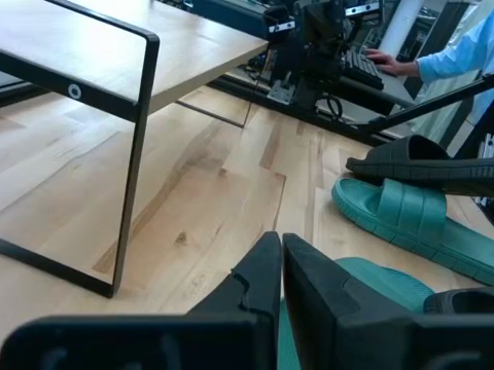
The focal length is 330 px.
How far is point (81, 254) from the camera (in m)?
0.270
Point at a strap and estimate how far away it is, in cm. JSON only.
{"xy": [411, 205], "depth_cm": 42.3}
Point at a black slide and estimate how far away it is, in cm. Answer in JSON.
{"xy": [411, 160], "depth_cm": 44.3}
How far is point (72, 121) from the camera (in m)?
0.428
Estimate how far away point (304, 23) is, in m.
0.629
